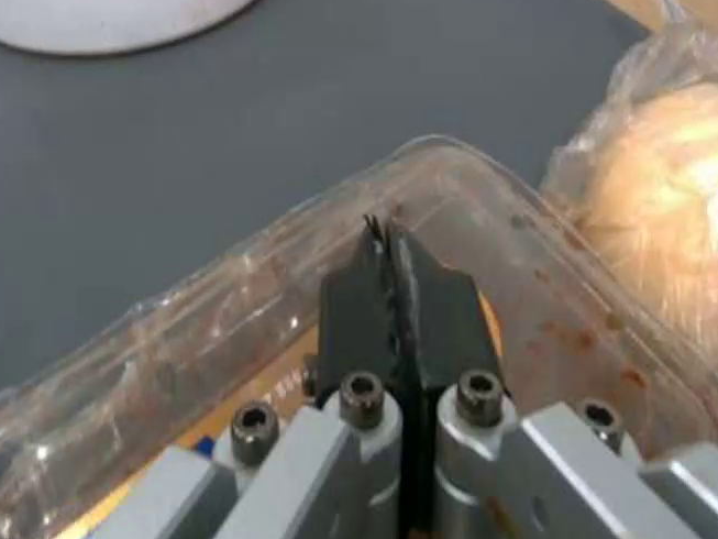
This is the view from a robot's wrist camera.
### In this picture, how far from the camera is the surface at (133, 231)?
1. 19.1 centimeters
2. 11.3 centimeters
1

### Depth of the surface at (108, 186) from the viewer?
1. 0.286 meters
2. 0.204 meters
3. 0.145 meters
2

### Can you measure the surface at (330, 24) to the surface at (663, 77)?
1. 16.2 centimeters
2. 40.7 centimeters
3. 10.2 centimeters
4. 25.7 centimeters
1

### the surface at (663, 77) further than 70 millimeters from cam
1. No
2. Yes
2

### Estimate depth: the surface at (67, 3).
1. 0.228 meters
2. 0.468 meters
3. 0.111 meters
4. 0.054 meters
1

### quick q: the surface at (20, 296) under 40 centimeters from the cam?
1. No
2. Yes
2

